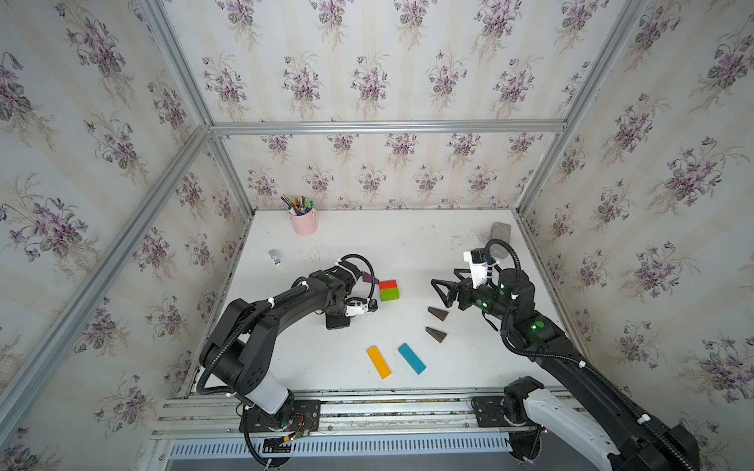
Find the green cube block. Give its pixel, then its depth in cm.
(387, 294), 95.4 cm
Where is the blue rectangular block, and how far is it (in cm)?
(414, 363), 82.7 cm
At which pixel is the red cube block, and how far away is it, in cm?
(385, 285), 97.1 cm
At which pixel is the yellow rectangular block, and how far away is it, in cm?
(377, 359), 83.7 cm
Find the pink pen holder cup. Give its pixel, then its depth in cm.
(304, 225), 109.9 cm
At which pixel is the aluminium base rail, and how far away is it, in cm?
(347, 410), 75.4 cm
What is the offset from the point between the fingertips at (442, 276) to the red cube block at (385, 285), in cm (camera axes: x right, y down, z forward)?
-14.8, 5.8, 20.8
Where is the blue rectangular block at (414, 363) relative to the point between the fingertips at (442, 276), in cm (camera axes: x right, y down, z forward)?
-6.6, 26.1, 6.3
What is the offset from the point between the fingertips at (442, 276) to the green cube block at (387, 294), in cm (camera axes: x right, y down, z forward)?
-14.2, 8.8, 19.1
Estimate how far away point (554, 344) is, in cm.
53.4
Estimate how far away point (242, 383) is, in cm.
43.9
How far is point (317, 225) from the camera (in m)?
1.174
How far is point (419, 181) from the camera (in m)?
1.168
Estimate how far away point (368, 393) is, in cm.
79.9
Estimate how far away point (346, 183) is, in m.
1.166
